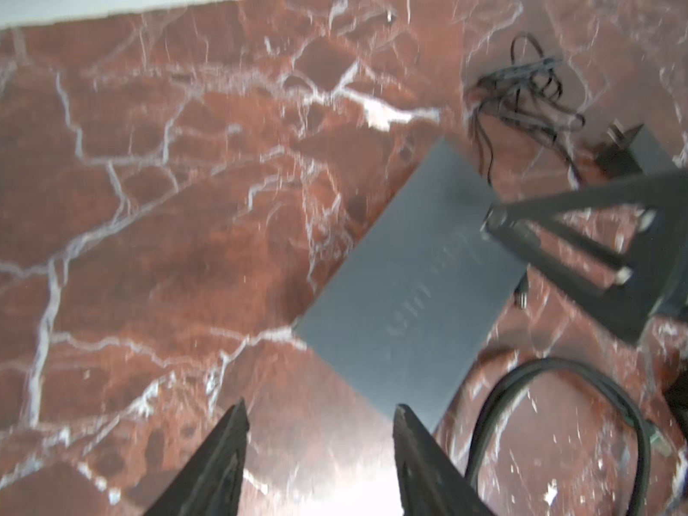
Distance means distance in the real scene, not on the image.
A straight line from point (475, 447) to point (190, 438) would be 18.0 centimetres long.
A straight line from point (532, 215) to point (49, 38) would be 29.5 centimetres long.
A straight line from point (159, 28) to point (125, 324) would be 18.0 centimetres long.
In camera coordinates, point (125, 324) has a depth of 15.7 centimetres.
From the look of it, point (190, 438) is 16.1 centimetres from the camera.
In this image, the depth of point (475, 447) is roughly 19.9 centimetres.
